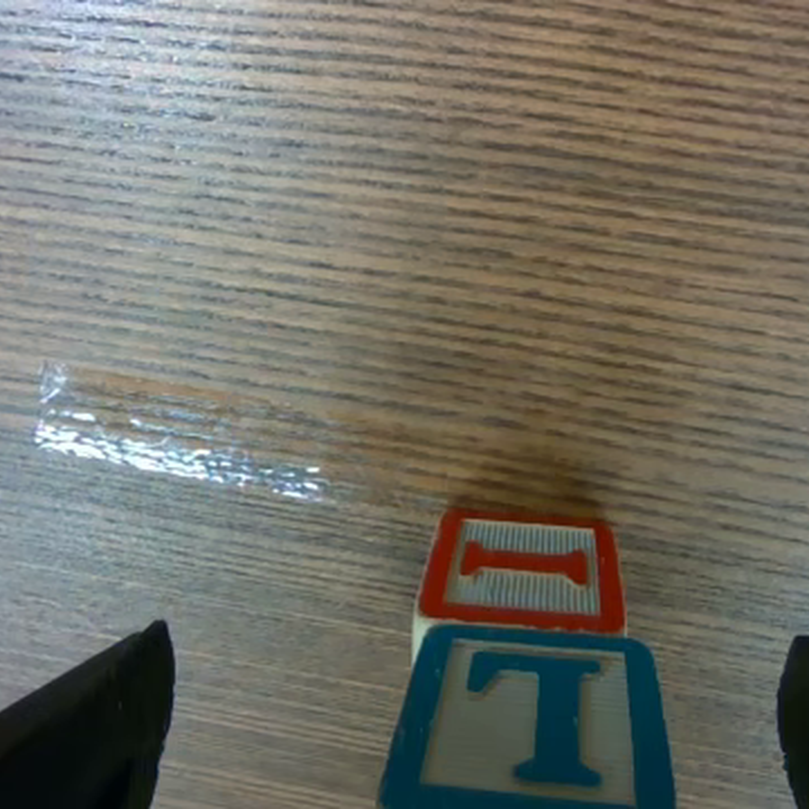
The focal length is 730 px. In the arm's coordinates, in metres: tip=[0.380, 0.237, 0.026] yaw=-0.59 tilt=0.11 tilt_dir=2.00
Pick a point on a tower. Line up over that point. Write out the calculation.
Tower: pixel (529, 673)
Where the gripper would land: (474, 670)
Gap right in the picture ≈ 0.007 m
Gap up in the picture ≈ 0.002 m
Picture right, in the arm's axes = (cos(yaw), sin(yaw)) = (cos(-0.59), sin(-0.59)) = (0.831, -0.556)
Picture up, in the arm's axes = (-sin(yaw), cos(yaw)) = (0.556, 0.831)
Move = gap right · picture right + gap up · picture up = 0.007 · (0.831, -0.556) + 0.002 · (0.556, 0.831) = (0.007, -0.002) m
New position = tip + move = (0.380, 0.237) + (0.007, -0.002) = (0.387, 0.235) m
Length of the move = √(0.007² + (-0.002)²) = 0.007 m
Lined up already (within 0.02 m)? 0.007 < 0.02, so yes
